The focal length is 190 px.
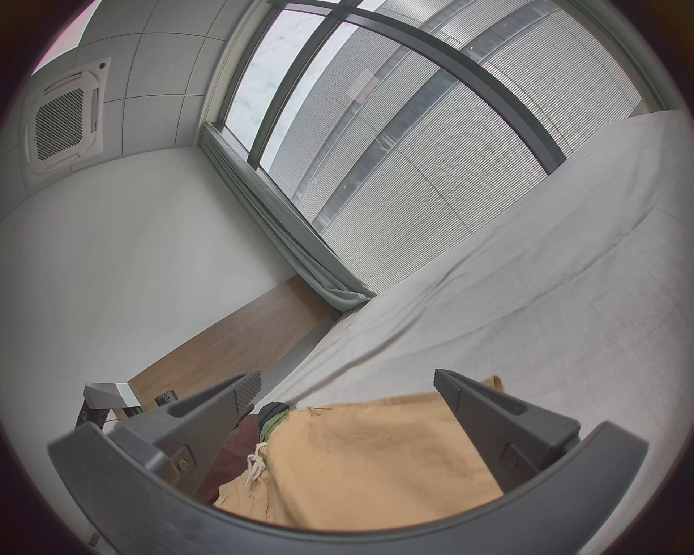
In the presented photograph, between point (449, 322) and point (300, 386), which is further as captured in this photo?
point (300, 386)

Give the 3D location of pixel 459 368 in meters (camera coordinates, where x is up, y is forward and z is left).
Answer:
(-0.128, 0.228, -0.162)

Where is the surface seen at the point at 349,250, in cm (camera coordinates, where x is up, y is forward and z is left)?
(18.6, 125.0, -2.6)

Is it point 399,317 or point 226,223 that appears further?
point 226,223

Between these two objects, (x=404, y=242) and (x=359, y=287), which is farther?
(x=359, y=287)

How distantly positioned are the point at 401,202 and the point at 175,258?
4.722ft

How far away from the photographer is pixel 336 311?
144.5cm

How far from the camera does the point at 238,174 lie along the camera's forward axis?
1.310m

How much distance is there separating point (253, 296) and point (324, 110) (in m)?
1.321

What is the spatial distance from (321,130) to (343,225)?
67.1 centimetres

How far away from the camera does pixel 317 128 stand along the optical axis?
1.053 metres

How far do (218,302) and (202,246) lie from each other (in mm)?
444

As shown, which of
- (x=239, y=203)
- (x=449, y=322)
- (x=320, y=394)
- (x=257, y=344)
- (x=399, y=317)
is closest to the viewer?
(x=449, y=322)

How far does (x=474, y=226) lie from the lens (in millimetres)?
810

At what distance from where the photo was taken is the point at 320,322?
51.64 inches

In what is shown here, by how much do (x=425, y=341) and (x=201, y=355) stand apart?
1.048m

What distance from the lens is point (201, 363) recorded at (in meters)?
0.763

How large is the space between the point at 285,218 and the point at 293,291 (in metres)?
0.523

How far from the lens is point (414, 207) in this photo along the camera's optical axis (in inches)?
36.85

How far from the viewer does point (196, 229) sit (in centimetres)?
113.4

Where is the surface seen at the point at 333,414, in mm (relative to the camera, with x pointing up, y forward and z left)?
(-264, 315, 24)

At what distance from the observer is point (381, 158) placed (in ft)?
3.055

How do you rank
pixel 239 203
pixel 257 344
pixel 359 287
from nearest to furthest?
pixel 257 344 < pixel 359 287 < pixel 239 203
